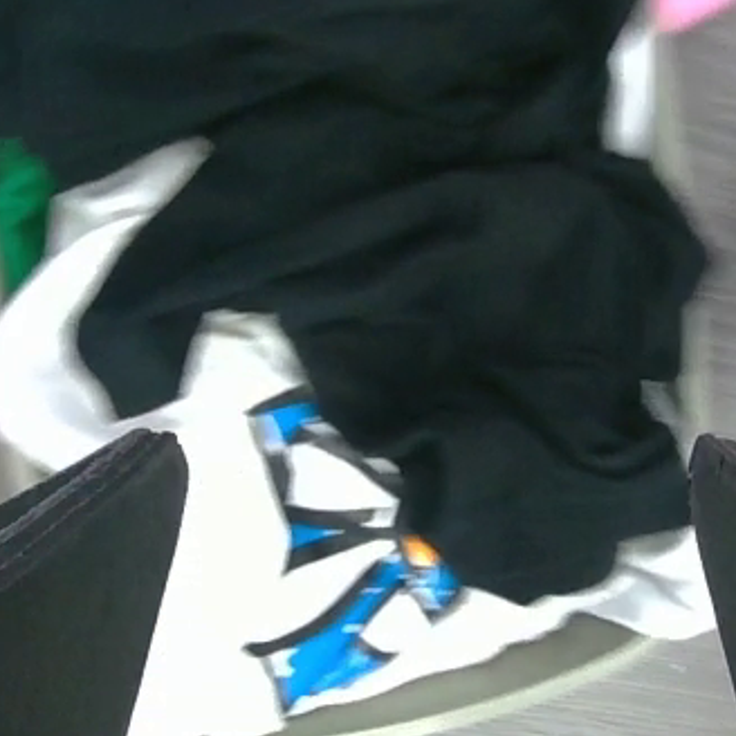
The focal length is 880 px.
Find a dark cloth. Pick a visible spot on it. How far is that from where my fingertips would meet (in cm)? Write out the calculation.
Where the fingertips would meet: at (435, 449), depth: about 14.9 cm
Dark cloth: at (387, 32), depth: about 27.9 cm
Ahead = object depth - fingertip depth = 27.9 - 14.9 = 13.0 cm
Right of the fingertips: about -1.8 cm
Down from the fingertips: about -11.6 cm
Straight-line distance = sqrt(ahead^2 + right^2 + down^2) = sqrt(13.0^2 + (-1.8)^2 + (-11.6)^2) = 17.5 cm
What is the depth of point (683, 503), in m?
0.330
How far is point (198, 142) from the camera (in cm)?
30.5
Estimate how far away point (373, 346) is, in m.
0.330
